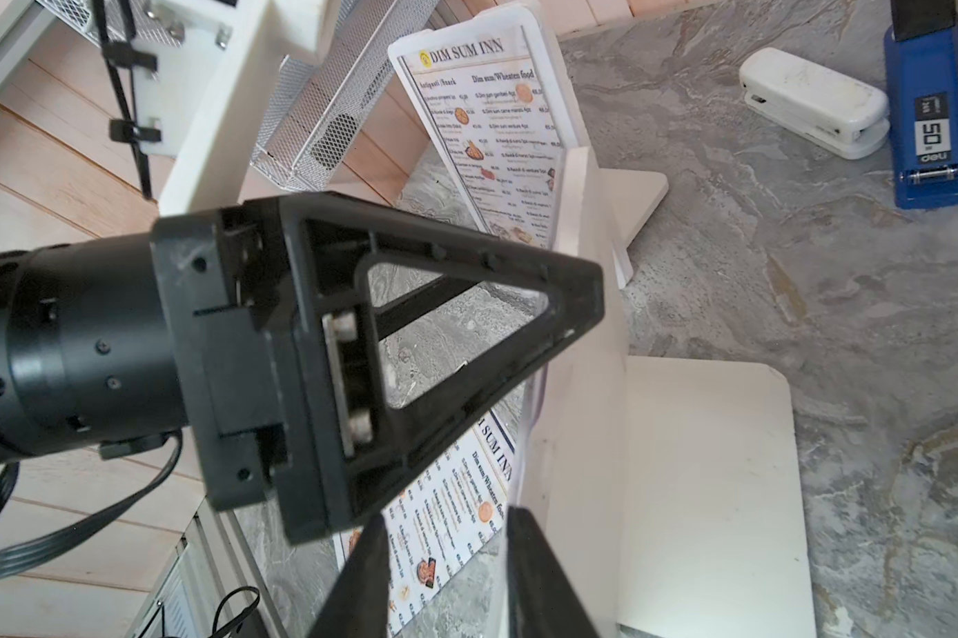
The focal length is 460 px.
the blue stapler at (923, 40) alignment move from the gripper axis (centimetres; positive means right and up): [+27.7, +8.1]
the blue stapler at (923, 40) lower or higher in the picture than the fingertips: higher
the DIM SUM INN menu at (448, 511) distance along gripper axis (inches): 8.1
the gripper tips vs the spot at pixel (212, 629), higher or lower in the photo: higher
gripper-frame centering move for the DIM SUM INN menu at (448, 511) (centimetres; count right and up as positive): [-0.5, -25.5]
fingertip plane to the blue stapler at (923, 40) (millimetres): 243
